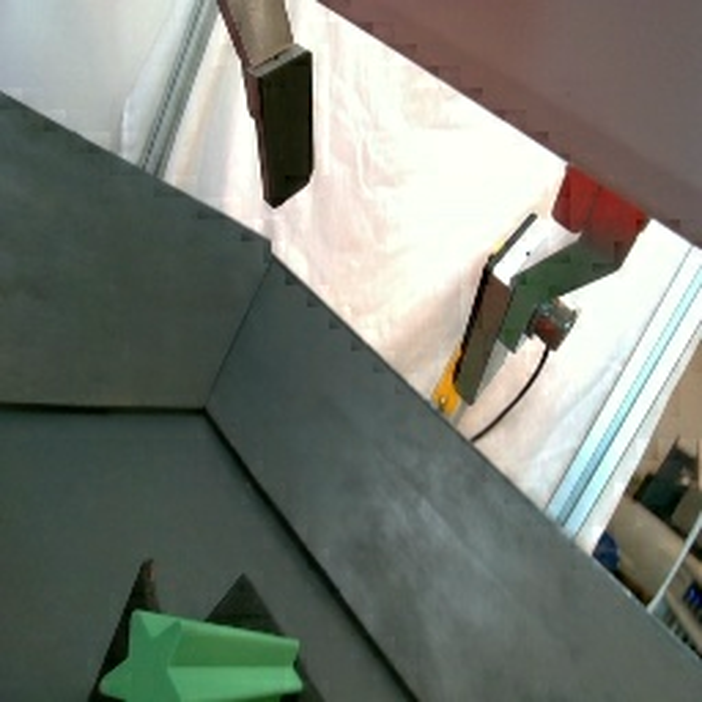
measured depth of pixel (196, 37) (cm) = 89.9
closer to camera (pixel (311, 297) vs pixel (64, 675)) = pixel (64, 675)
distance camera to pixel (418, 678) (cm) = 38.1
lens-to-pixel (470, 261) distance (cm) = 63.4
